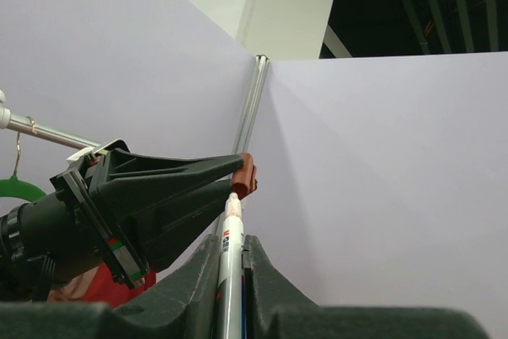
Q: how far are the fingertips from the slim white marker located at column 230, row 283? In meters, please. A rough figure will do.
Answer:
0.04 m
